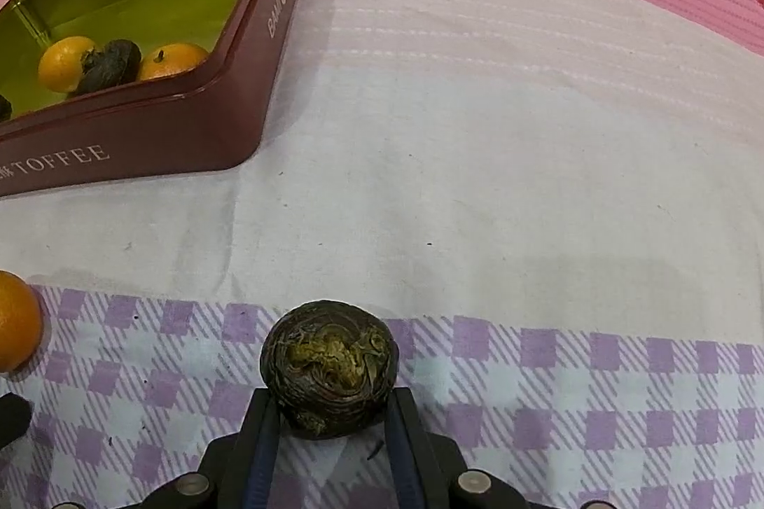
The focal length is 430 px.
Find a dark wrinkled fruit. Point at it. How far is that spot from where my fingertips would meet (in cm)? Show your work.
Where the fingertips would meet: at (334, 412), depth ~ 12.9 cm
Dark wrinkled fruit: at (330, 371), depth ~ 11.0 cm
Ahead = object depth - fingertip depth = 11.0 - 12.9 = -1.9 cm
Right of the fingertips ~ -0.1 cm
Down from the fingertips ~ -1.7 cm
Straight-line distance = sqrt(ahead**2 + right**2 + down**2) = sqrt((-1.9)**2 + (-0.1)**2 + (-1.7)**2) = 2.6 cm
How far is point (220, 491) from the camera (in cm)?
7.8
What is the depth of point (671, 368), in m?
0.118
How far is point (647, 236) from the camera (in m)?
0.136
